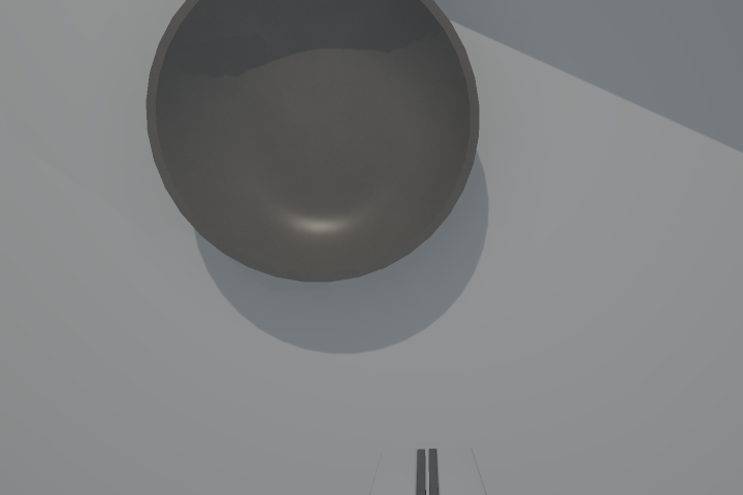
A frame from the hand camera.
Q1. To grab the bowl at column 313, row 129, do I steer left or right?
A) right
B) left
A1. B)

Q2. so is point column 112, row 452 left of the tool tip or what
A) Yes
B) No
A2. A)

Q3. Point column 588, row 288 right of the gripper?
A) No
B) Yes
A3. B)

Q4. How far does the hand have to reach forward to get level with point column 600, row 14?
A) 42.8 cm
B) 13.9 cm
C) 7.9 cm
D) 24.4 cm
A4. C)

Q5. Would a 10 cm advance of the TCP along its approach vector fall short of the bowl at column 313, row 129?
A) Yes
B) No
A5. B)

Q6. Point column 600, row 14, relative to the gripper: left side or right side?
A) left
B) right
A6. B)

